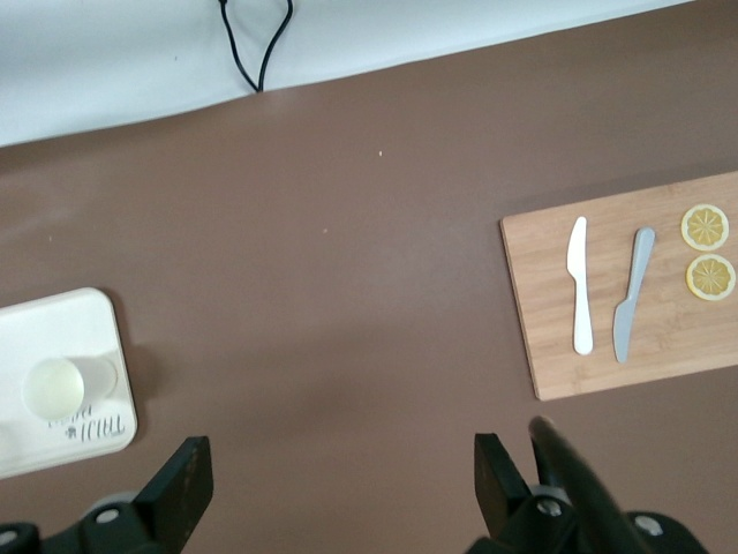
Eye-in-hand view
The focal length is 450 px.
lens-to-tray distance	24 inches
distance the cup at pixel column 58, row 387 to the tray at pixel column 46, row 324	5 inches
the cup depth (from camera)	21 inches
